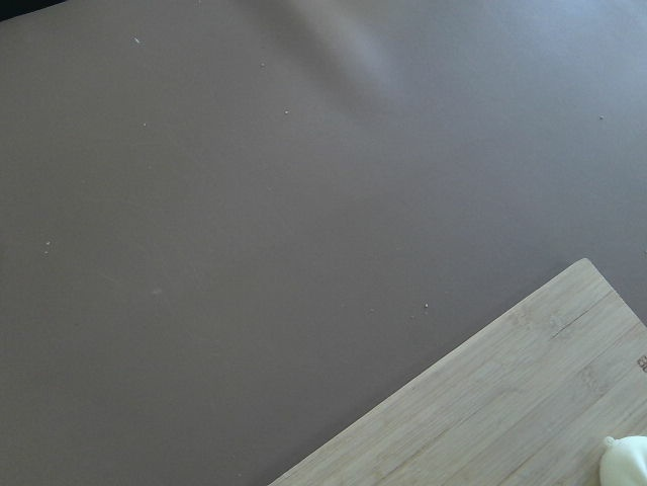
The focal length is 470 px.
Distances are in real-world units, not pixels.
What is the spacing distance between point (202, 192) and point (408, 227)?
0.579 ft

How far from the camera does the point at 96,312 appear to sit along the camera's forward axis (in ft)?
1.142

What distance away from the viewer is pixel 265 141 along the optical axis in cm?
41.8

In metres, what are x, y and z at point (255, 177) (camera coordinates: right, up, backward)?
(-0.059, 0.058, -0.404)

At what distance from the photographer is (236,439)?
32.7cm

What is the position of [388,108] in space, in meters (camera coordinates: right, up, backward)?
(0.061, 0.130, -0.446)

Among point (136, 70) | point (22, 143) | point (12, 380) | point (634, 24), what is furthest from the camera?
point (634, 24)

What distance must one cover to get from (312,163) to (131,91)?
0.575 ft

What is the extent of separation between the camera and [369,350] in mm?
360

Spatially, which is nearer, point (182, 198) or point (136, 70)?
point (182, 198)

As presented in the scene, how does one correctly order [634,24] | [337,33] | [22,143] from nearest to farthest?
[22,143], [337,33], [634,24]

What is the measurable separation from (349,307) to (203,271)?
0.118 m

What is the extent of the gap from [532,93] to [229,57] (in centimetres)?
30.1

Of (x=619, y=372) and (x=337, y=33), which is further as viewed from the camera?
(x=337, y=33)

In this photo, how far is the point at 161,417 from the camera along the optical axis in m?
0.327

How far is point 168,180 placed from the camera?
39.4 cm

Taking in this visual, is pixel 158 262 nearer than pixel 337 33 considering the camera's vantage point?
Yes

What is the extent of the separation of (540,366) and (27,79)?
0.493m

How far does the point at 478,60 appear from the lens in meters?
0.481

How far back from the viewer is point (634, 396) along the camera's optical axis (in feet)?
1.174

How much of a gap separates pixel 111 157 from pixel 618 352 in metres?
0.441

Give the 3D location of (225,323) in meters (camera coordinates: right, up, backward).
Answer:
(-0.074, -0.059, -0.356)

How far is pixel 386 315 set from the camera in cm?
37.2
